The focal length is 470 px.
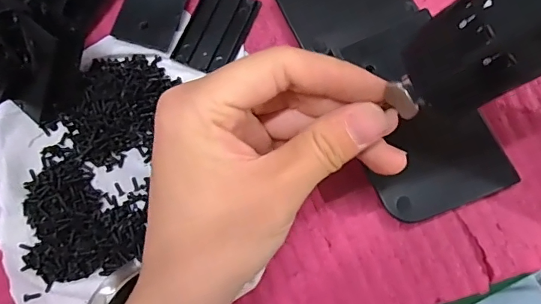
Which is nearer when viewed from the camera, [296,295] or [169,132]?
[169,132]

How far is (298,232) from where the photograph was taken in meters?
0.26

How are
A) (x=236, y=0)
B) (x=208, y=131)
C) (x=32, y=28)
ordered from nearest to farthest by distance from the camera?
(x=208, y=131)
(x=32, y=28)
(x=236, y=0)

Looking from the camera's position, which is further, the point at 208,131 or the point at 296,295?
the point at 296,295

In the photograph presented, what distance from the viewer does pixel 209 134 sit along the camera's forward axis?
0.565ft

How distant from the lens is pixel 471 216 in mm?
257

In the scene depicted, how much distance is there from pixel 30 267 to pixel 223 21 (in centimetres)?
17.2

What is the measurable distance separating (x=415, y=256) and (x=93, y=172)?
0.604ft

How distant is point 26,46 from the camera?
24.8 centimetres

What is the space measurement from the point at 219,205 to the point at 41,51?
149 mm

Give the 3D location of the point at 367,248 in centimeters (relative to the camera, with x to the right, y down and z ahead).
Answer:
(5.3, 5.2, 26.0)

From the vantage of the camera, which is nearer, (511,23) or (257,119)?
(511,23)

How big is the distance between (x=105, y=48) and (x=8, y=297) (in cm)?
14.6

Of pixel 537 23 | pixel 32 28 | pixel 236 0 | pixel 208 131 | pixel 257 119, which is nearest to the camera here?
pixel 537 23

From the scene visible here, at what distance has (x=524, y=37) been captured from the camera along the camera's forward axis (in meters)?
0.13

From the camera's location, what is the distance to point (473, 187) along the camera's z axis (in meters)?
0.25

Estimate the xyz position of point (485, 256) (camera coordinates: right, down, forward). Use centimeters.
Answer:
(11.5, 5.5, 25.5)

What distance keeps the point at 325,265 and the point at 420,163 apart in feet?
0.25

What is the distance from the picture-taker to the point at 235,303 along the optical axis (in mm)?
260

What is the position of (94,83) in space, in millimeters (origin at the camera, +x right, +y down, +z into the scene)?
(-99, -40, 267)

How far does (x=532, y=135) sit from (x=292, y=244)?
14.8 cm

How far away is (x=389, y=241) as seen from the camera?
260 mm

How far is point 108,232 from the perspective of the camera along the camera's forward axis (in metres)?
0.26
